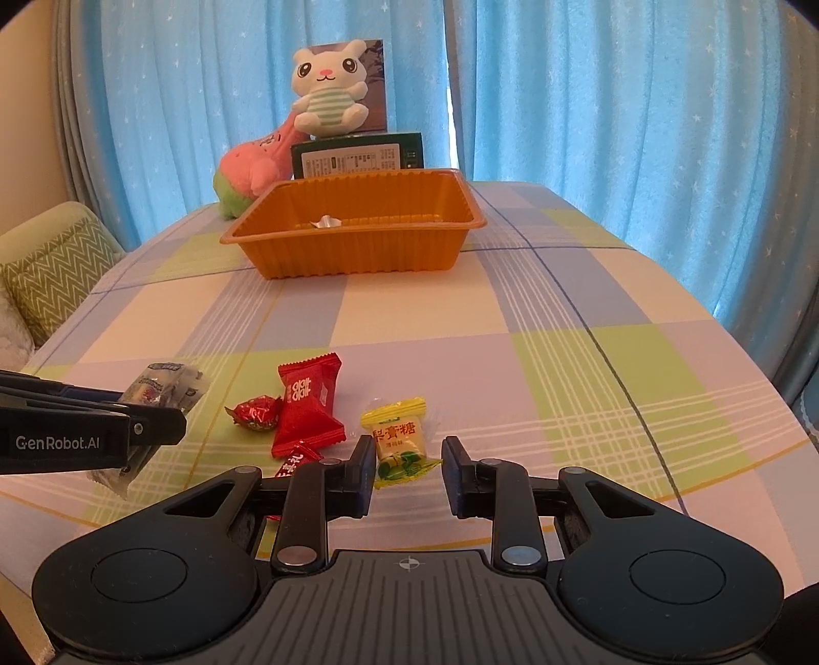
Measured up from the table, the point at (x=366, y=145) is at eleven centimetres.
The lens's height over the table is eighteen centimetres.
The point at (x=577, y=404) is zero centimetres above the table.
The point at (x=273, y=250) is four centimetres above the table.
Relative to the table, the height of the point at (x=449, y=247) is three centimetres.
